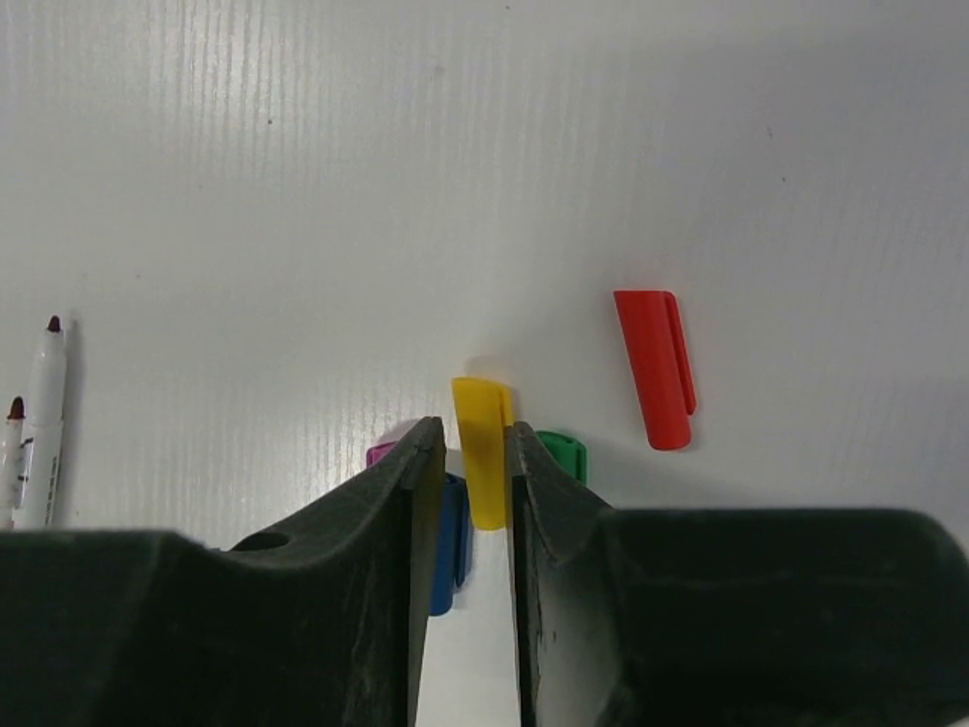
> With the camera turning leftward, would whatever is at the centre of the current view leave the shot earlier or later than the red cap near (651,324)?
Later.
> Which way would a fan aimed from the pen near (49,371) at the red cap near (651,324) push the air, left or right as seen by the camera?
Right.
> Assuming x increases rightward, does the pen near (49,371) have a larger x-coordinate than the image's centre pixel?
No.
